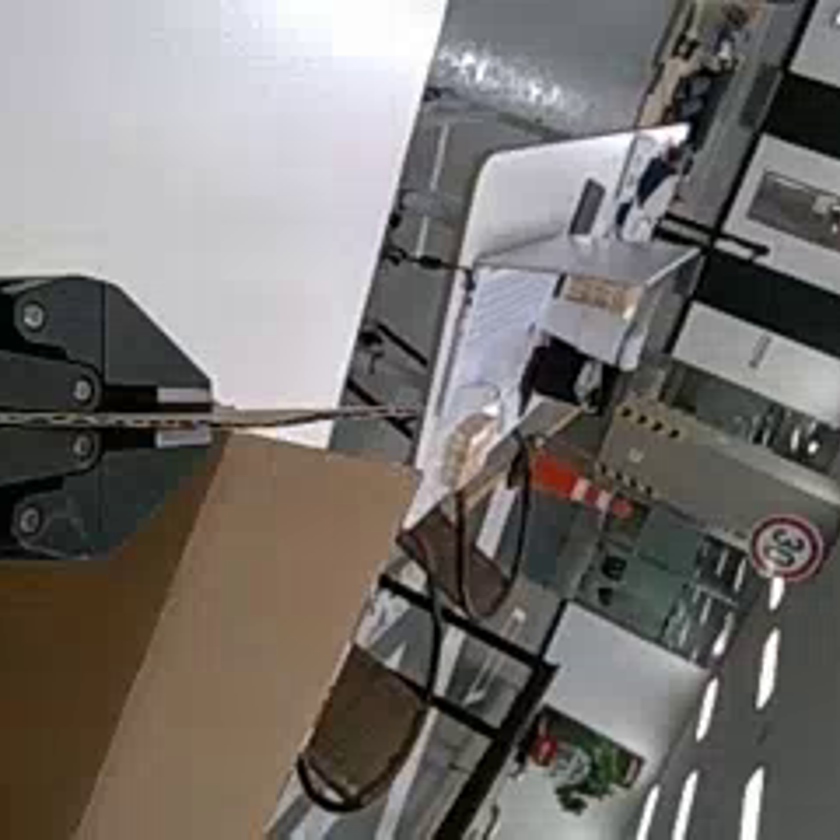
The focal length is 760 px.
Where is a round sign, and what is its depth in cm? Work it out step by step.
Position in the image: (785, 544)
Opposite edges: (750, 547), (824, 547)
Apparent span = 824 - 750 = 74 px
True span ≈ 44.6 cm
Distance = focal length × true span / apparent span = 760 × 44.6 / 74 = 458.1 cm
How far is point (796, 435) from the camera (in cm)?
1043.4
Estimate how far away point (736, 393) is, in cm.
1062.4
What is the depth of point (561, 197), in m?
1.233
